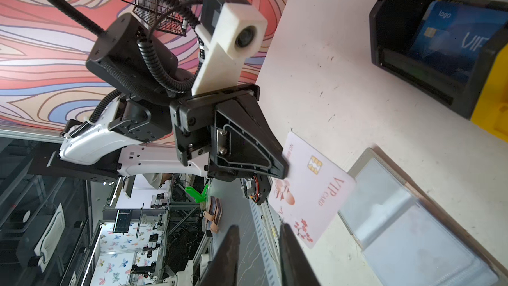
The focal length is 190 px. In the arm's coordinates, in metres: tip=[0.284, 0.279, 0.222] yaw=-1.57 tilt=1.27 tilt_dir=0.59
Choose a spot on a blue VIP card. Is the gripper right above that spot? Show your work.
Blue VIP card: at (457, 29)
Where the gripper would land: (436, 227)
Gap right in the picture ≈ 0.079 m
Gap up in the picture ≈ 0.164 m
Picture right, in the arm's axes = (cos(yaw), sin(yaw)) = (cos(-1.57), sin(-1.57)) = (0.001, -1.000)
Picture up, in the arm's axes = (-sin(yaw), cos(yaw)) = (1.000, 0.001)
Move = gap right × picture right + gap up × picture up = 0.079 × (0.001, -1.000) + 0.164 × (1.000, 0.001) = (0.164, -0.079) m
Goal = tip + move = (0.284, 0.279) + (0.164, -0.079) = (0.448, 0.200) m
Length of the move = √(0.164² + (-0.079)²) = 0.182 m
Lined up (within 0.02 m)? 0.182 ≥ 0.02, so no
